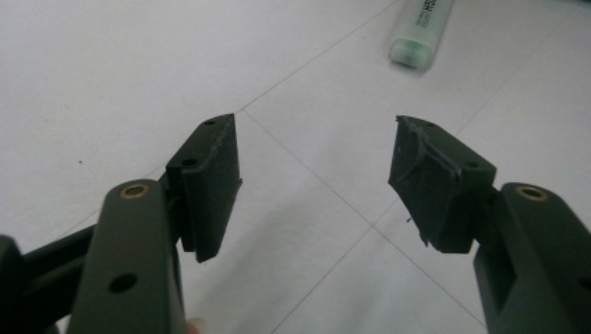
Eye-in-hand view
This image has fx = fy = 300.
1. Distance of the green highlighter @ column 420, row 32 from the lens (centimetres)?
17.4cm
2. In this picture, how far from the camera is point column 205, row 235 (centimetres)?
8.2cm
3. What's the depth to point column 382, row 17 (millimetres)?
205mm
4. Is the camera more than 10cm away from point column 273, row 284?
yep
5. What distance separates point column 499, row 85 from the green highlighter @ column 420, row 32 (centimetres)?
5.5cm
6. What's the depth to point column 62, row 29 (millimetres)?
200mm
